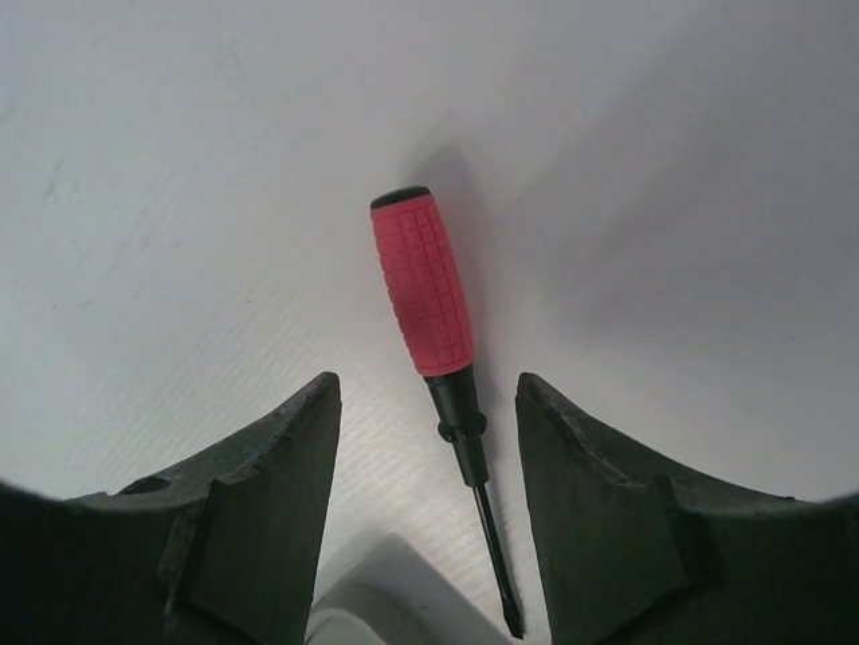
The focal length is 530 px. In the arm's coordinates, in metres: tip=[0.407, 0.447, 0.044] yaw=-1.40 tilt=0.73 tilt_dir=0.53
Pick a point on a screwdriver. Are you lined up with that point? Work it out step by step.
Screwdriver: pixel (419, 268)
Where the gripper would land if it went straight down: (437, 371)
Offset right in the image ≈ -0.005 m
Offset up in the image ≈ 0.031 m
Image right, in the arm's axes = (cos(yaw), sin(yaw)) = (cos(-1.40), sin(-1.40)) = (0.170, -0.985)
Image up, in the arm's axes = (-sin(yaw), cos(yaw)) = (0.985, 0.170)
Move = offset right × image right + offset up × image up = -0.005 × (0.170, -0.985) + 0.031 × (0.985, 0.170) = (0.030, 0.010) m
Target = tip + move = (0.407, 0.447) + (0.030, 0.010) = (0.437, 0.457) m
Length of the move = √(0.030² + 0.010²) = 0.032 m
Lined up (within 0.02 m)? 0.032 ≥ 0.02, so no
